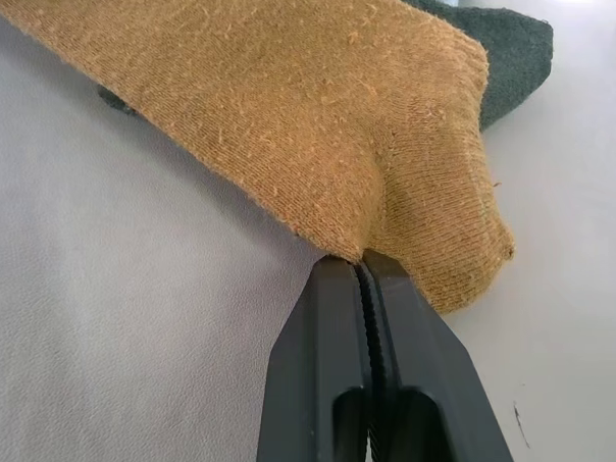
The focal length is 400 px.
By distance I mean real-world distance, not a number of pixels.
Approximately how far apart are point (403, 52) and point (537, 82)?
3.21 inches

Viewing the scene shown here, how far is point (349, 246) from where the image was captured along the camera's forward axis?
0.297 ft

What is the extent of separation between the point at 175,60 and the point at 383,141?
0.056 meters

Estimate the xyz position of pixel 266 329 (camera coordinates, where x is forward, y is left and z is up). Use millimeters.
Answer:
(95, 10, -23)

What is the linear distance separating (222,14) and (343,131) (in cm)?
4.2

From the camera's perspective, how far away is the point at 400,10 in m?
0.114

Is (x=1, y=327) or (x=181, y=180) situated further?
(x=181, y=180)

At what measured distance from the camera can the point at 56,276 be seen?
8.9 centimetres

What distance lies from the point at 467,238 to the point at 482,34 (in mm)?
101

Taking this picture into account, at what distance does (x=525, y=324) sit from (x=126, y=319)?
10.9 centimetres

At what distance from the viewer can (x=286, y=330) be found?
0.071 metres

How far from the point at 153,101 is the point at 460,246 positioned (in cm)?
8.4

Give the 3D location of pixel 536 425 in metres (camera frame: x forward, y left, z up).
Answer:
(0.103, -0.060, -0.051)

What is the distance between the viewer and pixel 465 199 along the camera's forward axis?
0.102 metres

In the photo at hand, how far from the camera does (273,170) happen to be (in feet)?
0.309

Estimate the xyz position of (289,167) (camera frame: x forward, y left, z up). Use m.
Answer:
(0.094, 0.004, 0.015)

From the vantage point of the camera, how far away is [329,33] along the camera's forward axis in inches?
4.22

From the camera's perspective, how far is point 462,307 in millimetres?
103

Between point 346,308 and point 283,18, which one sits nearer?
point 346,308

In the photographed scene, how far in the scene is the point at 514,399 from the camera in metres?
0.105

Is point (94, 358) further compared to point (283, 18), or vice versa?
point (283, 18)
